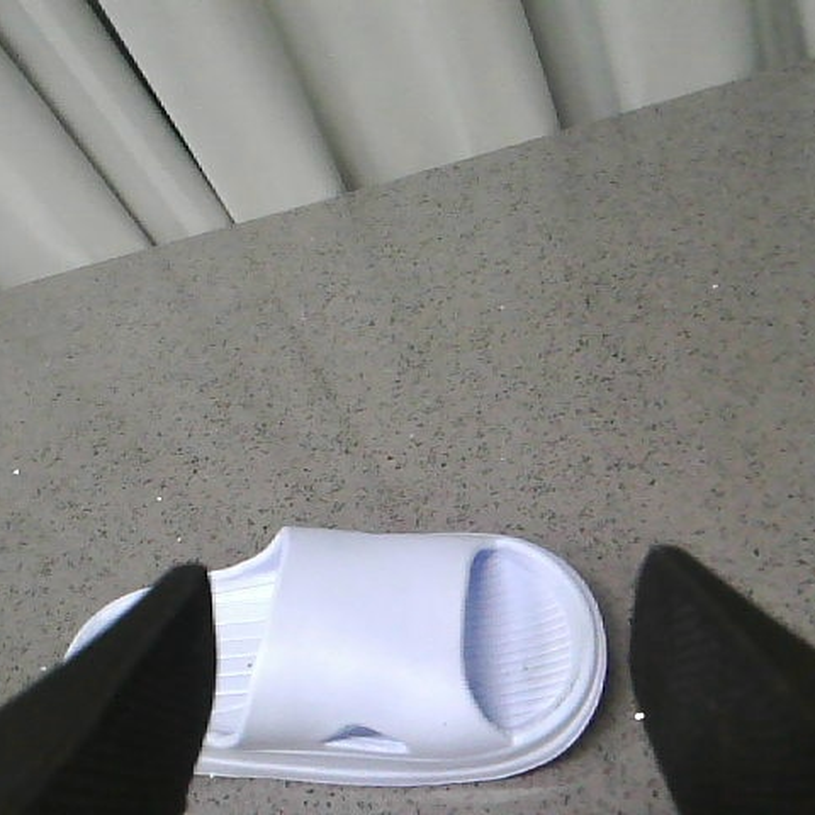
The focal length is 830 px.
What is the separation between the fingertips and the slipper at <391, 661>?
19.6 cm
